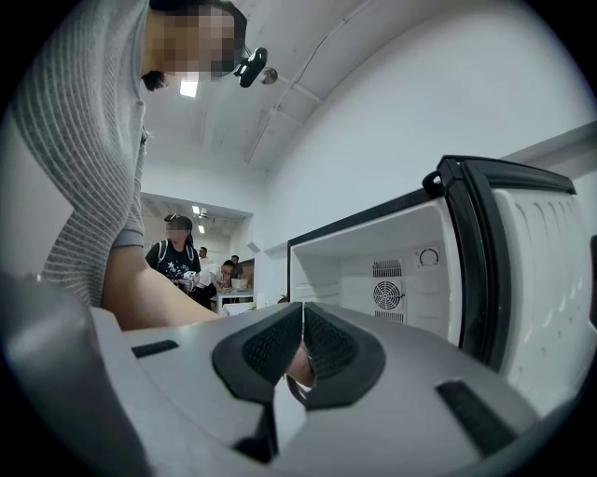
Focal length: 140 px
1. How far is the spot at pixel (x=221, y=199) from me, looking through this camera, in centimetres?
192 cm
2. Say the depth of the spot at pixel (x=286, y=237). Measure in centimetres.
154 cm
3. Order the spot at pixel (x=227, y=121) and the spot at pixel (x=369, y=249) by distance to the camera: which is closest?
the spot at pixel (x=369, y=249)
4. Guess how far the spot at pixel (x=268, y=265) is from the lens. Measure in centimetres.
204 cm
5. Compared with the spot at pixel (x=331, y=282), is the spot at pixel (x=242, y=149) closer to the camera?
no
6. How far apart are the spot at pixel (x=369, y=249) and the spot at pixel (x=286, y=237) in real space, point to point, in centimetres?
123 cm
